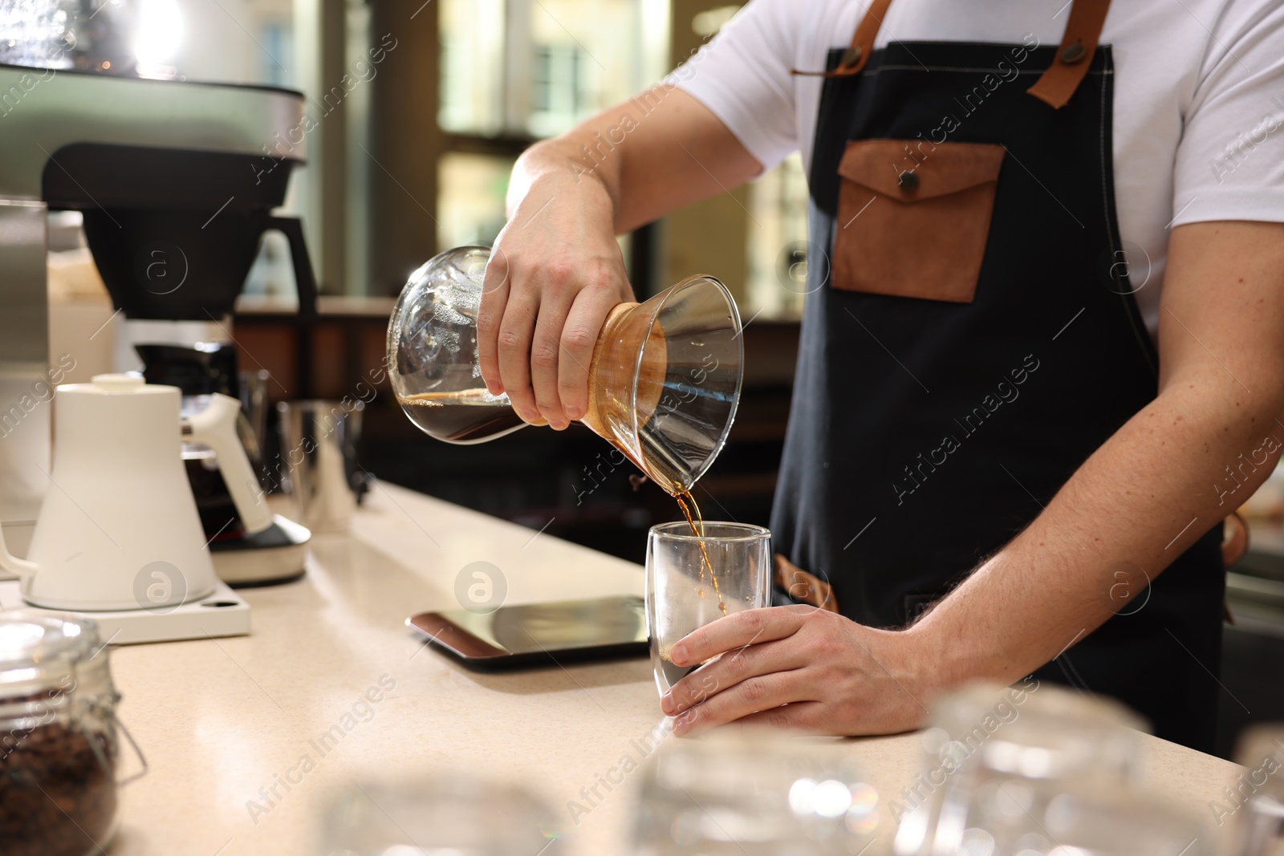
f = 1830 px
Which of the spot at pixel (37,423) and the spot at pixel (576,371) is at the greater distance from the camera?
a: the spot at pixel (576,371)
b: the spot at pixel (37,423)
b
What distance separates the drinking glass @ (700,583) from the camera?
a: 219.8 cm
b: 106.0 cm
b
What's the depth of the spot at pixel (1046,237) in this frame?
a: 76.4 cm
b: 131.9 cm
b
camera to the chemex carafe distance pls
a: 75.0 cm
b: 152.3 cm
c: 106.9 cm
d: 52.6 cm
c
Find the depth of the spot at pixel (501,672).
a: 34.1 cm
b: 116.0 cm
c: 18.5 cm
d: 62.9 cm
b
